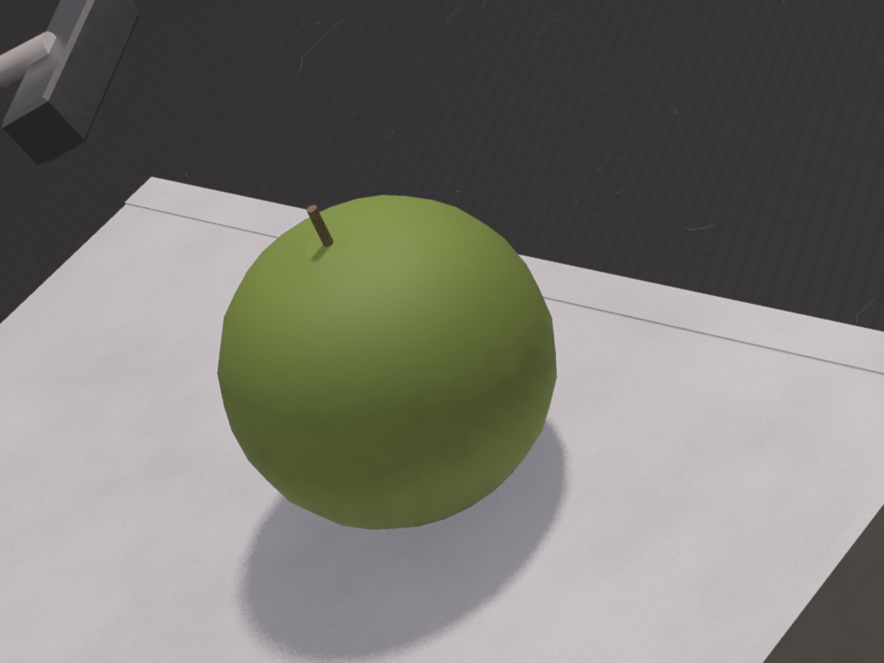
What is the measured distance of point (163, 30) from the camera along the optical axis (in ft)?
5.38

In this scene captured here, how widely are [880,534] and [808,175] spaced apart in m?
0.72

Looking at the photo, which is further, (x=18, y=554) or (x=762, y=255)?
(x=762, y=255)

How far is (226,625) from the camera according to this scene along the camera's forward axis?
2.000ft

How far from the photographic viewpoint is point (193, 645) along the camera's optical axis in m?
0.61

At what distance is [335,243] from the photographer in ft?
1.91

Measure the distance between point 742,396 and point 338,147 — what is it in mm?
867

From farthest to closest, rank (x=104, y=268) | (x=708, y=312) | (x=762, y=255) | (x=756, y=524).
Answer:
(x=762, y=255), (x=104, y=268), (x=708, y=312), (x=756, y=524)

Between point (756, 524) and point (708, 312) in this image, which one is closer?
point (756, 524)

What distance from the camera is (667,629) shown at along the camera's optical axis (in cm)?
55.5

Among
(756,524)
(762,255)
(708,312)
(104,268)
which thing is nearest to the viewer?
(756,524)

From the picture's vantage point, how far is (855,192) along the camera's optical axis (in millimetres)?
1247

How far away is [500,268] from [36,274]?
91.8cm

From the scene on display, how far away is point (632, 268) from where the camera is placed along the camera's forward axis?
4.155ft

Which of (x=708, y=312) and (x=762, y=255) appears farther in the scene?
(x=762, y=255)

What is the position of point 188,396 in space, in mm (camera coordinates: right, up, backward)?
(-67, -17, -687)

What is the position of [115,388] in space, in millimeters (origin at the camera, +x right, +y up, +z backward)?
(-89, -15, -703)

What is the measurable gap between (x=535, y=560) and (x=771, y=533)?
5.6 cm

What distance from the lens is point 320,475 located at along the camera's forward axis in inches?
22.67

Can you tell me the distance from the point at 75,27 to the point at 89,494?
0.40 metres

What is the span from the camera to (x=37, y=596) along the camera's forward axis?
64.5 centimetres

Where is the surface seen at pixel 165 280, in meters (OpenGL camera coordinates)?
(-0.079, 0.015, -0.736)

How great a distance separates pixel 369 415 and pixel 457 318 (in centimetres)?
2.9
